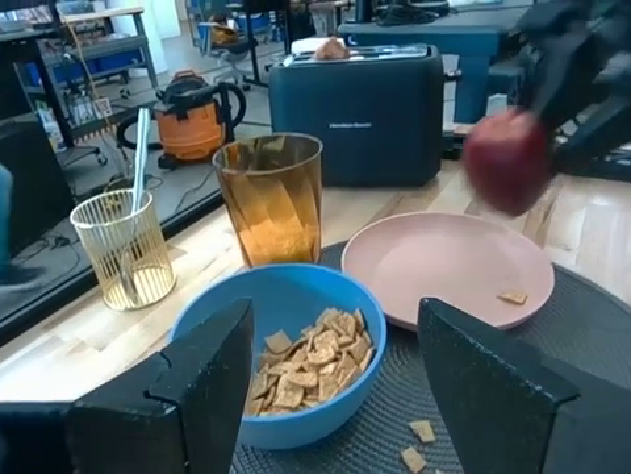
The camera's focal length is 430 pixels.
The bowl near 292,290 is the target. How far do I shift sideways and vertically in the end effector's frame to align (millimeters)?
Left: 16 millimeters / down: 107 millimeters
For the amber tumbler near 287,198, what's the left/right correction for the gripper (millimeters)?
Left: 20 millimeters
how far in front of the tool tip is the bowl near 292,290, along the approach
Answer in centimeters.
22.9 centimeters
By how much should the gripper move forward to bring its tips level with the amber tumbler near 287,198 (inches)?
8.9 inches
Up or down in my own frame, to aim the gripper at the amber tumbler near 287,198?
Down
